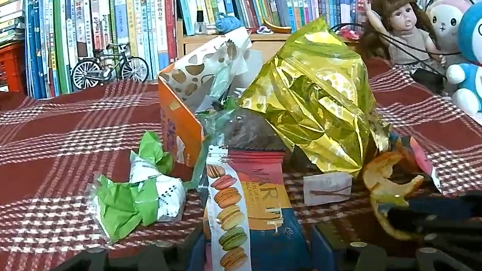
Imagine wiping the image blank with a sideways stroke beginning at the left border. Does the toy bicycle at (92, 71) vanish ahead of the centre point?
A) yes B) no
A
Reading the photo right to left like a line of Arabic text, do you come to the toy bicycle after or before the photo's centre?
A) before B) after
B
